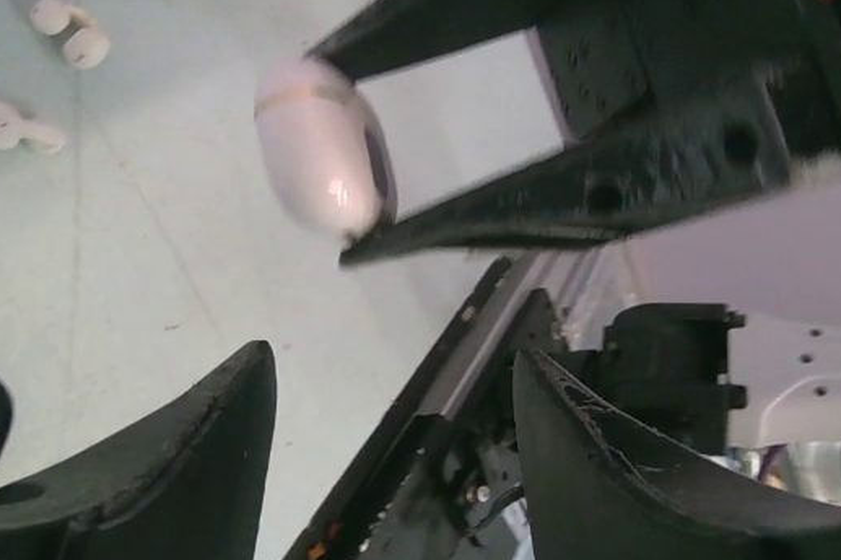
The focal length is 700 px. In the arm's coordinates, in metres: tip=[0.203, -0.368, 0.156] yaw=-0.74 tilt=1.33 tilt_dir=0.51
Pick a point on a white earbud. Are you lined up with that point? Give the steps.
White earbud: pixel (54, 17)
Going straight down, the gripper lands at: (40, 407)
Gap right in the picture: about -0.021 m
Gap up in the picture: about 0.138 m
Picture right, in the arm's axes = (cos(yaw), sin(yaw)) = (cos(-0.74), sin(-0.74)) = (0.738, -0.674)
Picture up, in the arm's axes = (-sin(yaw), cos(yaw)) = (0.674, 0.738)
Move = gap right * picture right + gap up * picture up = -0.021 * (0.738, -0.674) + 0.138 * (0.674, 0.738) = (0.078, 0.116) m
Target = tip + move = (0.203, -0.368) + (0.078, 0.116) = (0.281, -0.252) m
Distance to move = sqrt(0.078^2 + 0.116^2) = 0.140 m
Lined up (within 0.02 m)? 0.140 >= 0.02, so no
